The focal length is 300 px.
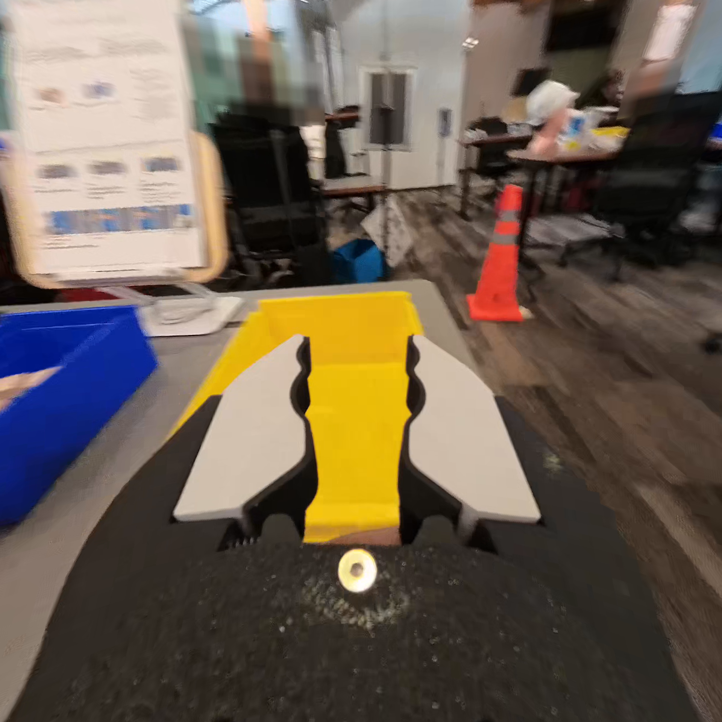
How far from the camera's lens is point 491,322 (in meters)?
1.85

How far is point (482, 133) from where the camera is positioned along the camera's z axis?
3.62 meters

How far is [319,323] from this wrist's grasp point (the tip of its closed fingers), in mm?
308

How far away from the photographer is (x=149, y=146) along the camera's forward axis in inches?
18.74

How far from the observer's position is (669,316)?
5.771 feet

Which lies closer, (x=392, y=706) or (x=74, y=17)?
(x=392, y=706)

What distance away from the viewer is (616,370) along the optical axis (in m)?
1.42

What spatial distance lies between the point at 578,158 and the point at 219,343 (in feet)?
8.14

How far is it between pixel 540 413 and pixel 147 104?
57.44 inches

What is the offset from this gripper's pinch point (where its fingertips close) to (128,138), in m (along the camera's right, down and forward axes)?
(-0.365, -0.339, 0.333)

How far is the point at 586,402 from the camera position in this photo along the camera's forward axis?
4.180 ft

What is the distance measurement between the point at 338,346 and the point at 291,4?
21.336 ft

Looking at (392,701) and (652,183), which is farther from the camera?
(652,183)

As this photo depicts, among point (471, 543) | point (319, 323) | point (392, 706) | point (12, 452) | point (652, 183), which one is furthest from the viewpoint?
point (652, 183)

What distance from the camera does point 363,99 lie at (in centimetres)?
141.0

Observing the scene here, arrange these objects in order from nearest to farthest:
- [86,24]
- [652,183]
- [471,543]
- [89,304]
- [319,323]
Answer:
[471,543] < [319,323] < [86,24] < [89,304] < [652,183]

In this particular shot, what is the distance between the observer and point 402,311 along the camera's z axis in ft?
1.40

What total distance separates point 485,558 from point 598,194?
282.1cm

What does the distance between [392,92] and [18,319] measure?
1641 mm

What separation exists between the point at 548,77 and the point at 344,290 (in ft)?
13.59

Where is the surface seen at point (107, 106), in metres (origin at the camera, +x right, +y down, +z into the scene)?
(-0.397, -0.398, 0.474)

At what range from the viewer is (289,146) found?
58.26 inches

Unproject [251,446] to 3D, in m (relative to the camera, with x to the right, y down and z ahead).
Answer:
(-0.027, 0.021, 0.075)

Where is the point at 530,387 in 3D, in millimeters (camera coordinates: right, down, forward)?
(766, 118, 1373)

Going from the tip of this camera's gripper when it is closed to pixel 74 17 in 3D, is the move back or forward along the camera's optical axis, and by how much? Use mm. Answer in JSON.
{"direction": "forward", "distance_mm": 330}

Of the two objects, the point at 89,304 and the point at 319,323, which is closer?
the point at 319,323

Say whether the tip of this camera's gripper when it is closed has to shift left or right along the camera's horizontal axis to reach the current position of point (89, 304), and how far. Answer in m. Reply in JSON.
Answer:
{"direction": "left", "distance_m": 0.665}
